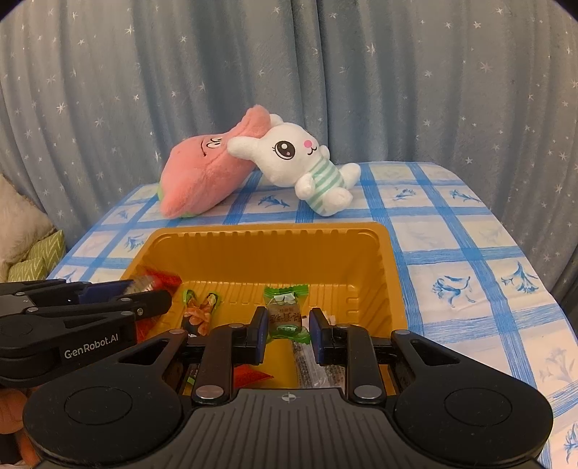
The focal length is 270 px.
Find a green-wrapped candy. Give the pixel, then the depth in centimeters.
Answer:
(285,314), 14.5 centimeters

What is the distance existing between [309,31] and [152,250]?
1.677 ft

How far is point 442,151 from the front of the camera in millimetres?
579

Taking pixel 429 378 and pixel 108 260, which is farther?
pixel 108 260

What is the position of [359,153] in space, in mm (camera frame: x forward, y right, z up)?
(578, 163, 222)

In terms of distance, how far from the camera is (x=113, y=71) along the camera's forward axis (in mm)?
477

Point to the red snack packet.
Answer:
(152,283)

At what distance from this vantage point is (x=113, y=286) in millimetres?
176

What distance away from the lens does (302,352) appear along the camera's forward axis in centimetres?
21.2

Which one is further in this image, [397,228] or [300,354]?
[397,228]

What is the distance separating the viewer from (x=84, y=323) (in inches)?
3.96

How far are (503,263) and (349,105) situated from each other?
0.445 m

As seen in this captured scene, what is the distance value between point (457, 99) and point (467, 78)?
0.215 feet

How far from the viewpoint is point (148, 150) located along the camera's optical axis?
62.7 centimetres

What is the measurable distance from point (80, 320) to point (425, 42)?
0.726m

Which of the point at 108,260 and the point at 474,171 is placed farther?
the point at 474,171

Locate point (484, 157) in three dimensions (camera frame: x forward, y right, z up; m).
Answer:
(0.539, 0.516, 0.244)

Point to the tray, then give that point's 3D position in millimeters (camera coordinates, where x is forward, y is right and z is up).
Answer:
(267, 228), at (277, -21, 22)

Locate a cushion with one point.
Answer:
(22, 223)

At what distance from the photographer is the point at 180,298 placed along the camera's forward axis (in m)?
0.304

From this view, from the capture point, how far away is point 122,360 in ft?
0.213
